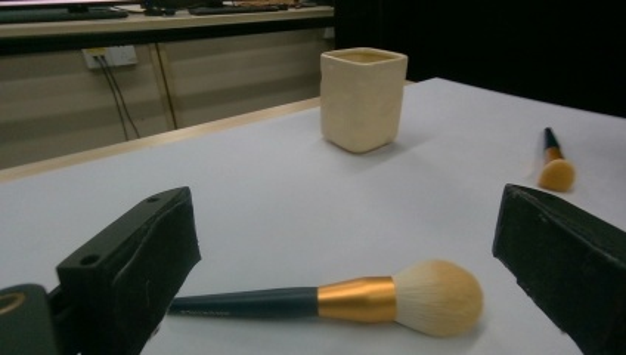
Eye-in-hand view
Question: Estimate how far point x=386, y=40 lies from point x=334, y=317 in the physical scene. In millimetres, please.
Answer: 1309 mm

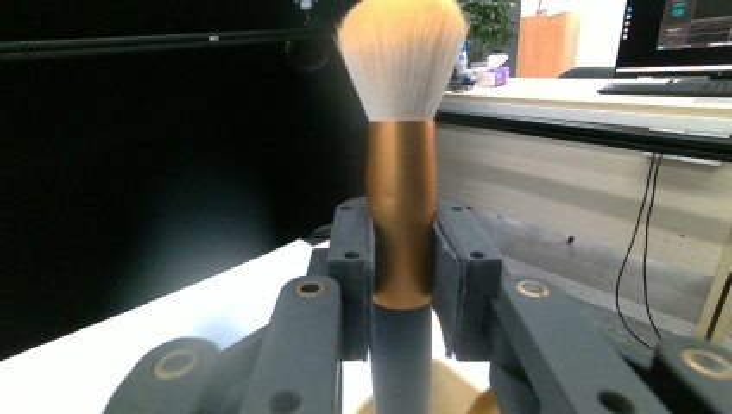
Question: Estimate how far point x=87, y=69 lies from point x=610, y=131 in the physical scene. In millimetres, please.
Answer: 1306 mm

